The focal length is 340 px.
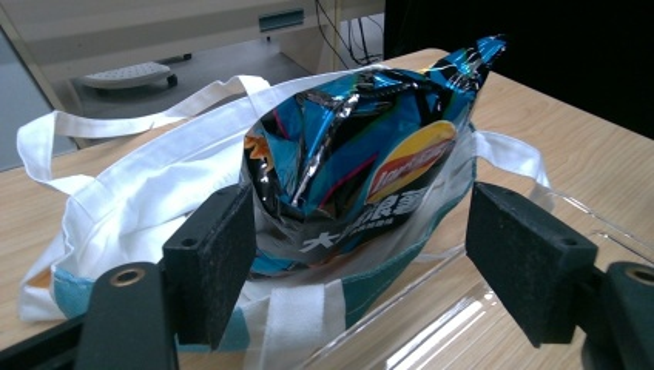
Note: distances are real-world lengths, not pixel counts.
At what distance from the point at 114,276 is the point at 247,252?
0.036 meters

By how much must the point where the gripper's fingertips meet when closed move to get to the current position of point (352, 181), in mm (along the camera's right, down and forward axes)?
(2, -9, 37)

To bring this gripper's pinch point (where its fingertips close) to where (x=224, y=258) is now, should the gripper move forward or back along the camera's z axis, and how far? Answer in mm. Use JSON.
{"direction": "back", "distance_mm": 35}

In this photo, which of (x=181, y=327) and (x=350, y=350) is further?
(x=350, y=350)

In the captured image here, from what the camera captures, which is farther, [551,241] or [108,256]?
[108,256]

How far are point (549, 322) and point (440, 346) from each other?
0.190m

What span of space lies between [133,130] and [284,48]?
5.901 feet

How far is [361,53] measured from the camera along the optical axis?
1.843m

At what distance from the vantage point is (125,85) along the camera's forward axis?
164.1 cm

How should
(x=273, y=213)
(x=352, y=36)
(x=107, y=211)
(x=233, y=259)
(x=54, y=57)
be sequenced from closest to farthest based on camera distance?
(x=233, y=259), (x=273, y=213), (x=107, y=211), (x=54, y=57), (x=352, y=36)

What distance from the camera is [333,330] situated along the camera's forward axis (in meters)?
0.167

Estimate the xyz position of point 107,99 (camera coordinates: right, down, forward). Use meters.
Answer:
(-1.097, -0.429, 1.656)

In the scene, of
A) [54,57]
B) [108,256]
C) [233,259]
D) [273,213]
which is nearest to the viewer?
[233,259]

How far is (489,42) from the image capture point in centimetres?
18.0

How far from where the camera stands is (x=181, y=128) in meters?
0.307

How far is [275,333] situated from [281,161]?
75 millimetres

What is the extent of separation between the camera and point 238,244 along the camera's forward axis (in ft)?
0.289

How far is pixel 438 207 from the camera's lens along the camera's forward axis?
20.3 cm

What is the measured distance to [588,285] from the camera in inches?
2.62

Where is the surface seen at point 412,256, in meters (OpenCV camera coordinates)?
(0.045, 0.038, 0.179)

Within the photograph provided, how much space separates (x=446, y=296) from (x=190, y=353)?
0.639 ft

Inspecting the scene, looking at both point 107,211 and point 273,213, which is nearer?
point 273,213

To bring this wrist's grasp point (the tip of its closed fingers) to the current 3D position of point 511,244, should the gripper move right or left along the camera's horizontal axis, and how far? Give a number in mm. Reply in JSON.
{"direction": "right", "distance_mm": 36}

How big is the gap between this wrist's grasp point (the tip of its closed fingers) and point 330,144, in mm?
34

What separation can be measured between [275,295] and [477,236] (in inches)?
3.42

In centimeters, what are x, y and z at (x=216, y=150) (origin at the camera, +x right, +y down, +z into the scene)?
(-10.8, -3.4, 32.6)

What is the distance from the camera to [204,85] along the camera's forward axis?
1772mm
